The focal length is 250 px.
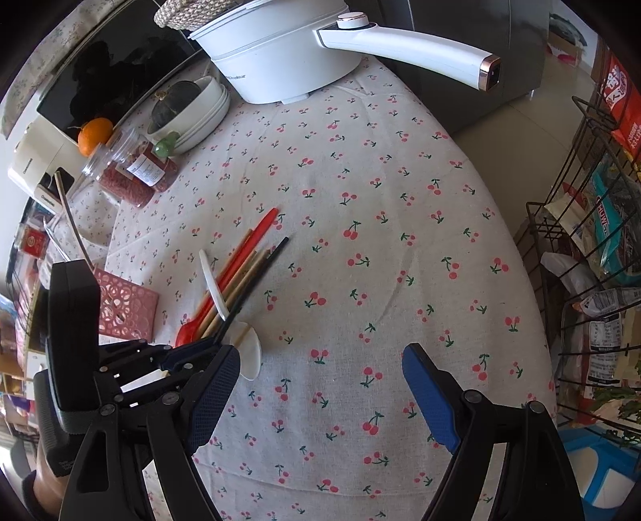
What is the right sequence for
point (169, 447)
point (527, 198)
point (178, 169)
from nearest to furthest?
point (169, 447), point (178, 169), point (527, 198)

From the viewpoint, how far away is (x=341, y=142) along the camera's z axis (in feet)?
0.796

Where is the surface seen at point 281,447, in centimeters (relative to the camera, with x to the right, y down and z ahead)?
(-3.4, 13.6, 16.8)

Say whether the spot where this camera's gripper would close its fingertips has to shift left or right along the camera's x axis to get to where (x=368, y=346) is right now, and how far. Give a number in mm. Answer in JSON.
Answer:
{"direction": "right", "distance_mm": 33}

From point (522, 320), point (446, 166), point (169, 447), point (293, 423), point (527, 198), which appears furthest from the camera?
point (527, 198)

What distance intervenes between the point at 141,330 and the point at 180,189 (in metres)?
0.215

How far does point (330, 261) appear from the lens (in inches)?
8.06

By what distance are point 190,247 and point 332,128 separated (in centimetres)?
22.4

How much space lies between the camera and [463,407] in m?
0.067

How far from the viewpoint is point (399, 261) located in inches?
7.31

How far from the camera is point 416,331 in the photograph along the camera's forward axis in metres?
0.166

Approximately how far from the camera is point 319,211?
224mm

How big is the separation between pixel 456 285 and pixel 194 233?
0.944 ft

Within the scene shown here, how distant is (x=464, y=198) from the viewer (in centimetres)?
18.0

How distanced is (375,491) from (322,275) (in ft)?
0.592

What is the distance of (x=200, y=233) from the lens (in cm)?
27.0

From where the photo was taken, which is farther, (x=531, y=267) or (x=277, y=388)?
(x=531, y=267)

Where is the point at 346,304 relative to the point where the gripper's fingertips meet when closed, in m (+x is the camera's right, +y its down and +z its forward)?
(0.018, -0.019, 0.060)

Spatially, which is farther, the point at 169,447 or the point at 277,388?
the point at 277,388

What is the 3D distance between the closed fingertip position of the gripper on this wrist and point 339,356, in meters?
0.055

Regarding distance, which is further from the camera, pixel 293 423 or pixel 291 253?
pixel 291 253

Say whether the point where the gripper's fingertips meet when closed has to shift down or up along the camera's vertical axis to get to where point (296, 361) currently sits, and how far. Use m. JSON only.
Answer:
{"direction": "down", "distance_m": 0.026}

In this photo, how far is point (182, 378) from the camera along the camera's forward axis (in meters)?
0.141

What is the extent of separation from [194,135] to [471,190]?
0.393 m

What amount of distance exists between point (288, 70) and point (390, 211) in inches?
9.60

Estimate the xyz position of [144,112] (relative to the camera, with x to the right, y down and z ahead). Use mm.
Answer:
(-420, -400, 362)

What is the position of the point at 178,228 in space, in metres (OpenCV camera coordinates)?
(-0.194, -0.072, 0.288)
